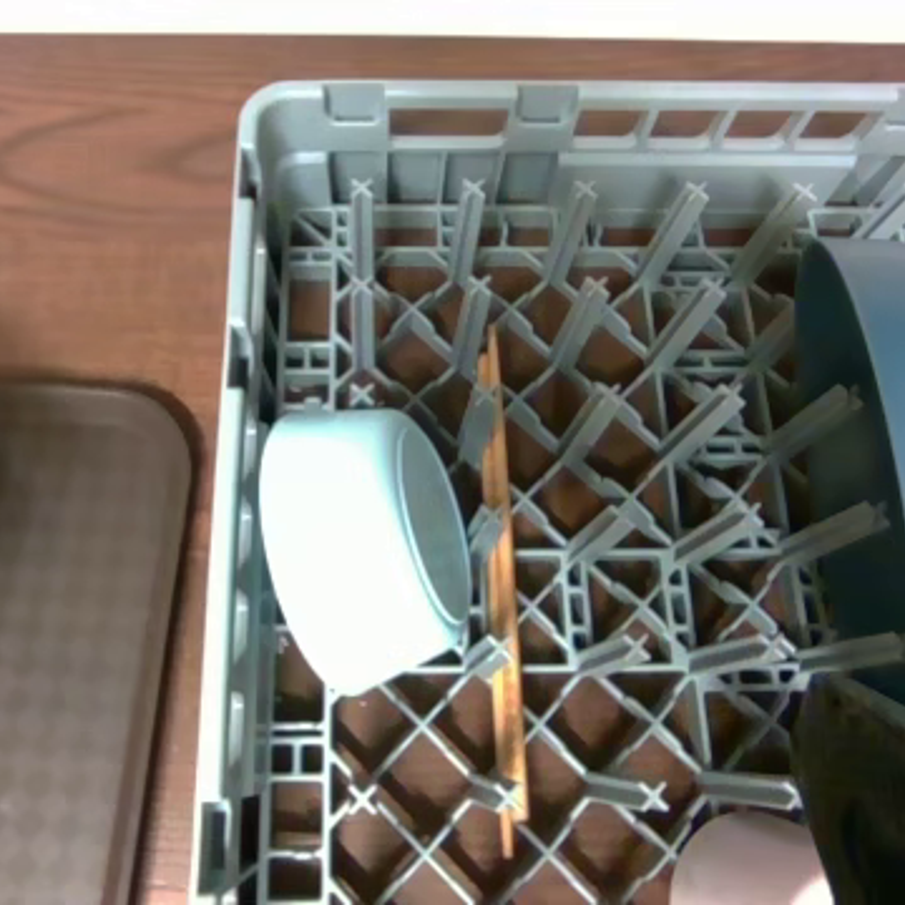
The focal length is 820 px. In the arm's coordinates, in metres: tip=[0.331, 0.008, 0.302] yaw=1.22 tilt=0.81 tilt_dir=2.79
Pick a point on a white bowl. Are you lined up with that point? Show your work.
White bowl: at (368, 556)
Spot straight below the gripper: (379, 771)
Gap right in the image ≈ -0.004 m
Gap up in the image ≈ 0.071 m
Image right, in the arm's axes = (cos(yaw), sin(yaw)) = (cos(1.22), sin(1.22)) = (0.344, 0.939)
Image up, in the arm's axes = (-sin(yaw), cos(yaw)) = (-0.939, 0.344)
Move = gap right * image right + gap up * image up = -0.004 * (0.344, 0.939) + 0.071 * (-0.939, 0.344) = (-0.068, 0.021) m
Goal = tip + move = (0.331, 0.008) + (-0.068, 0.021) = (0.263, 0.029) m
Distance to move = sqrt((-0.068)^2 + 0.021^2) = 0.071 m
Lined up (within 0.02 m)? 0.071 >= 0.02, so no
